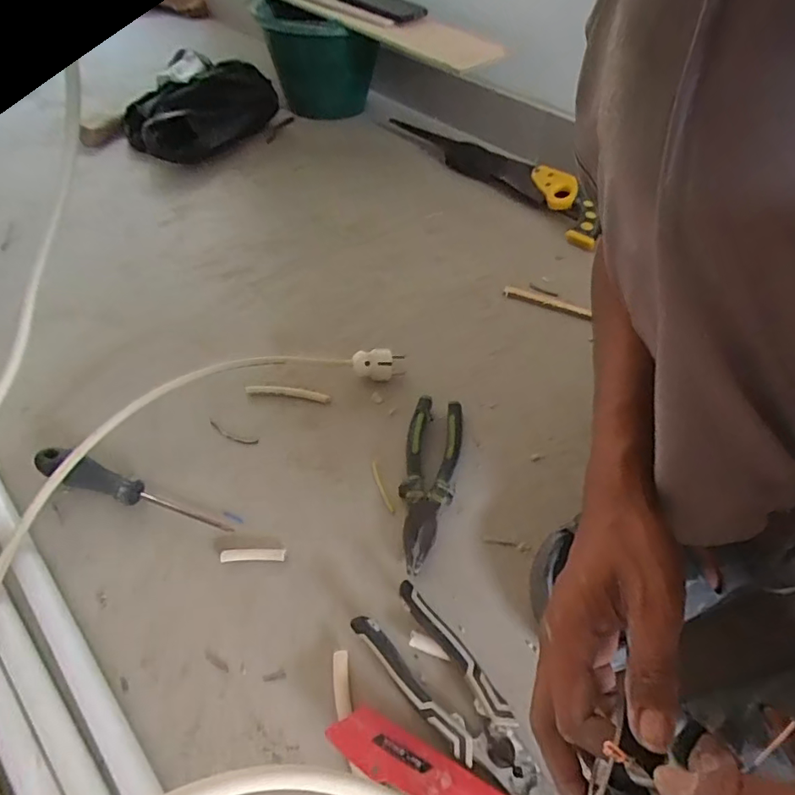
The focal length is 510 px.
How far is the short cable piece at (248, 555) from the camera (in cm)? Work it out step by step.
Edge pixels: (219, 556), (286, 554)
Actual size across the line of sight ~ 5.8 cm
Apparent size = sqrt((286 - 219)**2 + (556 - 554)**2) = 67 px
Distance = focal length * actual size / apparent size = 510 * 5.8 / 67 = 44.1 cm
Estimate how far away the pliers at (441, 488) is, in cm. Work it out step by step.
Edge pixels: (448, 404), (416, 574)
Actual size across the line of sight ~ 16.5 cm
Apparent size = sqrt((448 - 416)**2 + (574 - 404)**2) = 173 px
Distance = focal length * actual size / apparent size = 510 * 16.5 / 173 = 48.6 cm
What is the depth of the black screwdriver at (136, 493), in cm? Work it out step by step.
Edge pixels: (35, 455), (232, 531)
Actual size across the line of sight ~ 19.0 cm
Apparent size = sqrt((232 - 35)**2 + (531 - 455)**2) = 211 px
Distance = focal length * actual size / apparent size = 510 * 19.0 / 211 = 45.9 cm
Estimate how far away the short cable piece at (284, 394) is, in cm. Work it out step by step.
Edge pixels: (245, 389), (330, 398)
Actual size across the line of sight ~ 9.4 cm
Apparent size = sqrt((330 - 245)**2 + (398 - 389)**2) = 85 px
Distance = focal length * actual size / apparent size = 510 * 9.4 / 85 = 56.4 cm
